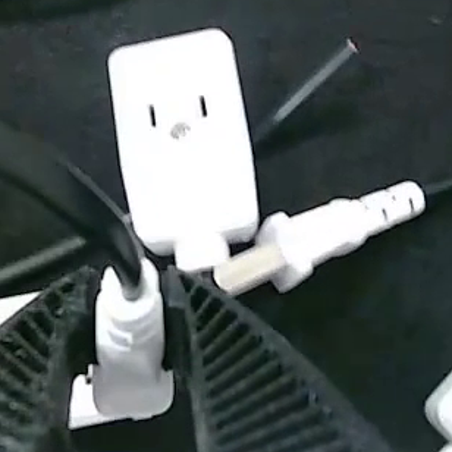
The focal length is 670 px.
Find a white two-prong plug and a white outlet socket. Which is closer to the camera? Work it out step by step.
White two-prong plug: pixel (129, 361), depth ≈ 12.0 cm
White outlet socket: pixel (182, 141), depth ≈ 15.3 cm
Compare the depths: 12.0 < 15.3
Answer: white two-prong plug
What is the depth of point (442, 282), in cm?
15.7
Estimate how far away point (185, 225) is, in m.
0.147
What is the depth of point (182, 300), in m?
0.121
